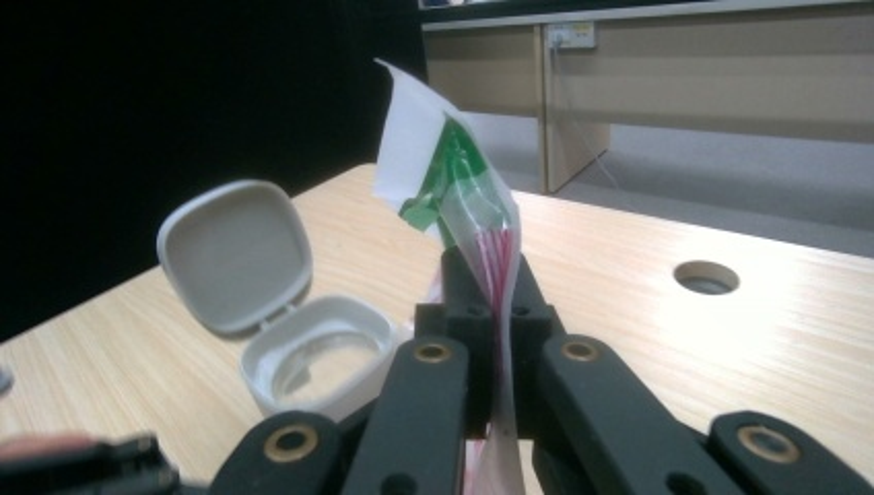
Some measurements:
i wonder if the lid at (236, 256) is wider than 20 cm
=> No
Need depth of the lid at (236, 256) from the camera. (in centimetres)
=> The z-distance from the camera to the lid at (236, 256) is 24.2 cm.
